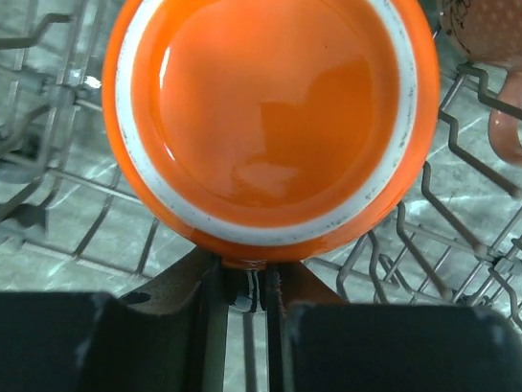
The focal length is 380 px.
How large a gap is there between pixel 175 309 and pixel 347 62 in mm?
69

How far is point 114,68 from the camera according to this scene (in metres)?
0.094

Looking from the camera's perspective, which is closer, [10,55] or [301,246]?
[301,246]

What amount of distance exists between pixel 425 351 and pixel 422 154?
0.063 m

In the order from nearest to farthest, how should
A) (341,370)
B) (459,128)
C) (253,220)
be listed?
(341,370), (253,220), (459,128)

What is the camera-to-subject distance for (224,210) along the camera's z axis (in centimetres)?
9.8

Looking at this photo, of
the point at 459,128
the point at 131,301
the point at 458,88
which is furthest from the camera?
the point at 459,128

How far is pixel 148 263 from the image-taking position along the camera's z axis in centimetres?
27.8

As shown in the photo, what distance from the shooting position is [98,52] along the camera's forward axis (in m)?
0.209

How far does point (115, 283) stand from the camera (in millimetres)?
283

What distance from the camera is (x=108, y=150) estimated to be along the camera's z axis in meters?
0.236

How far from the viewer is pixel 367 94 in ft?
0.300

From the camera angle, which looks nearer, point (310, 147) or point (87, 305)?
point (87, 305)

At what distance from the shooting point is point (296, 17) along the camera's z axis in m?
0.091

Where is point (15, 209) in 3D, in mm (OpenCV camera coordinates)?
(-115, 6, 176)

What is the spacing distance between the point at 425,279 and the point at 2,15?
0.338 metres

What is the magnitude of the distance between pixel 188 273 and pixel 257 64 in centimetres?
5.5

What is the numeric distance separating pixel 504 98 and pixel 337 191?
0.128m

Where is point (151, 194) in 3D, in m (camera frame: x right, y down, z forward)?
(-0.028, 0.000, 0.097)

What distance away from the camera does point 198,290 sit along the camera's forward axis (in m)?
0.083

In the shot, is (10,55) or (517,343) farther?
(10,55)

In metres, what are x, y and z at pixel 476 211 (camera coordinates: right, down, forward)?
(0.164, 0.012, 0.281)
